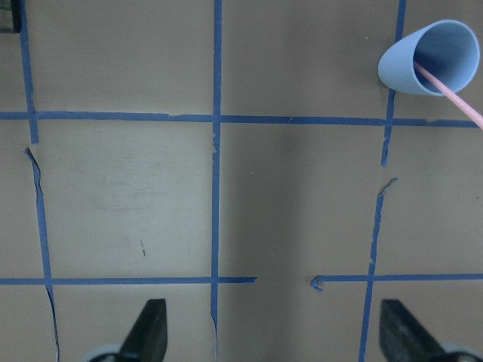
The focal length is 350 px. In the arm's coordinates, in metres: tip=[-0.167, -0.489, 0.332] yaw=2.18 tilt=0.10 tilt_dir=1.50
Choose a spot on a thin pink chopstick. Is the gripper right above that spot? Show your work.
Thin pink chopstick: pixel (458, 102)
Where the gripper would land: (236, 182)
Error right in the image ≈ 0.227 m
Error up in the image ≈ 0.098 m
Image right, in the arm's axes = (cos(yaw), sin(yaw)) = (cos(2.18), sin(2.18)) = (-0.572, 0.820)
Image up, in the arm's axes = (-sin(yaw), cos(yaw)) = (-0.820, -0.572)
Move = error right * image right + error up * image up = 0.227 * (-0.572, 0.820) + 0.098 * (-0.820, -0.572) = (-0.210, 0.130) m
Goal = tip + move = (-0.167, -0.489) + (-0.210, 0.130) = (-0.377, -0.359) m
Length of the move = sqrt((-0.210)^2 + 0.130^2) = 0.247 m
Lined up (within 0.02 m)? 0.247 >= 0.02, so no
